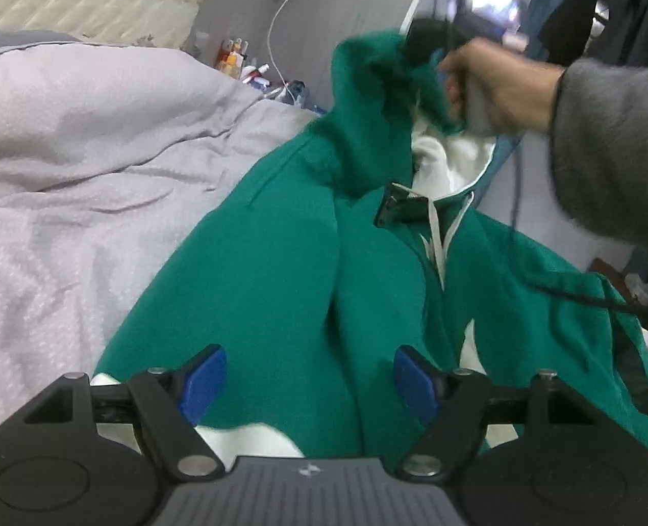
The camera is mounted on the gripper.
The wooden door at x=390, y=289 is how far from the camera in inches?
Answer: I don't see the wooden door anywhere in the frame.
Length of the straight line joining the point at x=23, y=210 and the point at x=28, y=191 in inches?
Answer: Around 1.9 inches, point to point.
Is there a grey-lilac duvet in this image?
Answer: yes
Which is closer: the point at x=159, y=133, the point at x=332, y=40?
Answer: The point at x=159, y=133.
